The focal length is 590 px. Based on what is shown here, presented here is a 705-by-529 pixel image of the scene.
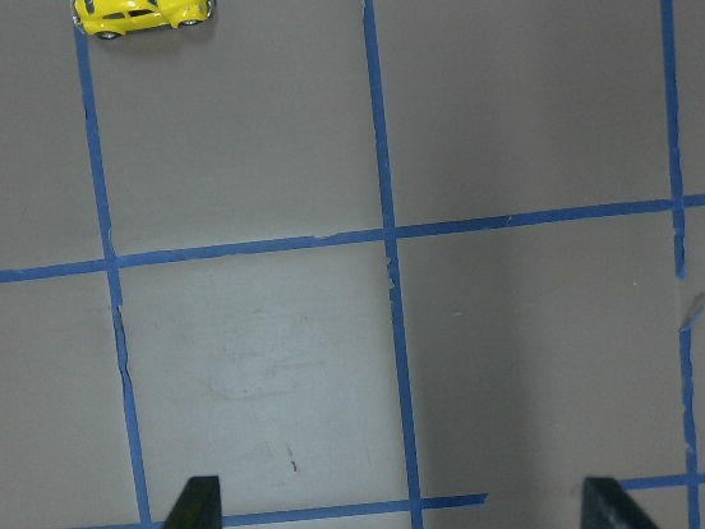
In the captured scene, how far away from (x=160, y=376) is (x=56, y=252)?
14.0 centimetres

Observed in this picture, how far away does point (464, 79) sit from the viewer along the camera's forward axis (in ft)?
1.63

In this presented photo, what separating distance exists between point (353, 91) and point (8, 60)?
296 mm

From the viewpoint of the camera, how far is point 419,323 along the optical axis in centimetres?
51.0

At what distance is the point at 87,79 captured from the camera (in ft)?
1.66

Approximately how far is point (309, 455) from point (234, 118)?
0.30 metres

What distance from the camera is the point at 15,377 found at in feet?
1.72

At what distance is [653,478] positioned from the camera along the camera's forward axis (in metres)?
0.51

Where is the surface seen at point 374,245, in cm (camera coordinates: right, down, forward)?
(1.9, -1.6, 50.7)

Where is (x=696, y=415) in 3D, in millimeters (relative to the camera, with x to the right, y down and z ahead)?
(299, 132, 509)

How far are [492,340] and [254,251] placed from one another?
0.719 feet

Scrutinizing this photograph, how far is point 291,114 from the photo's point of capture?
19.75 inches

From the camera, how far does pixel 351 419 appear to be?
0.52m

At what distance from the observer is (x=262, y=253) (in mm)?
510

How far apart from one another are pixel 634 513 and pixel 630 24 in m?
0.47

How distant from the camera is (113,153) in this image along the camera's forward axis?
0.51 metres

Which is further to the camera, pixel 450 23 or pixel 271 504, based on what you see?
pixel 271 504

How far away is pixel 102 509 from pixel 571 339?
17.46 inches

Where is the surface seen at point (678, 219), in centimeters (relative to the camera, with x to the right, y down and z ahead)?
(27.6, -3.8, 49.9)
